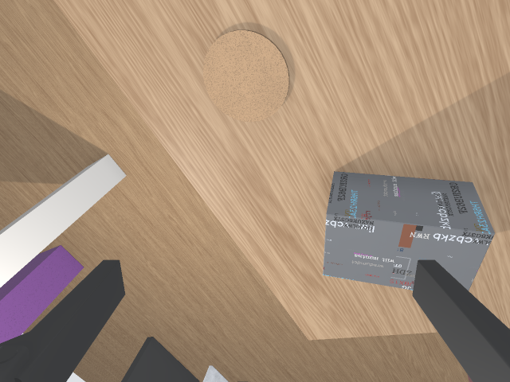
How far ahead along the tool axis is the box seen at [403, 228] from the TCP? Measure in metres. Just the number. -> 0.194
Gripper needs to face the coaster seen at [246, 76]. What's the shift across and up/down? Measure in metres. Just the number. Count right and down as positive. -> [-0.022, -0.078]
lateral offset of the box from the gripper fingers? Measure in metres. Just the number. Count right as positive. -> 0.137
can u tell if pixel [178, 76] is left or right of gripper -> left
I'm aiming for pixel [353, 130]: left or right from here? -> right
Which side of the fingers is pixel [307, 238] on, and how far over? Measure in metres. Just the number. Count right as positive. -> 0.064
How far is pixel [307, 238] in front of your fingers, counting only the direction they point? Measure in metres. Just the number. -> 0.336
